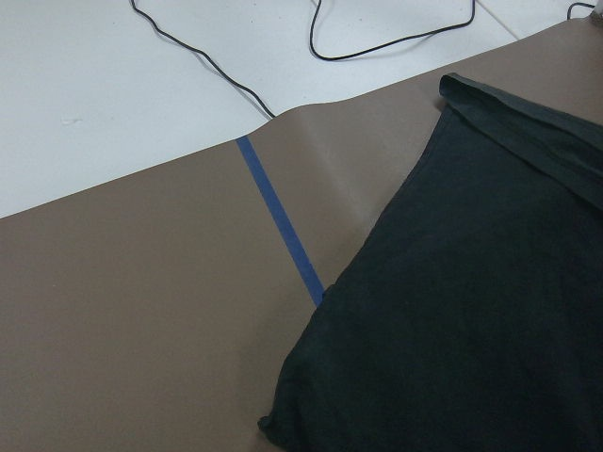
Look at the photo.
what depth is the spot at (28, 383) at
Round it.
11 inches
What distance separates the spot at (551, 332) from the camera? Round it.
11 inches
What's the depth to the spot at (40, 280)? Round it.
12 inches
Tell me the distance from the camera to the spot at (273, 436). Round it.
10 inches
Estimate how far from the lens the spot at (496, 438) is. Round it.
10 inches
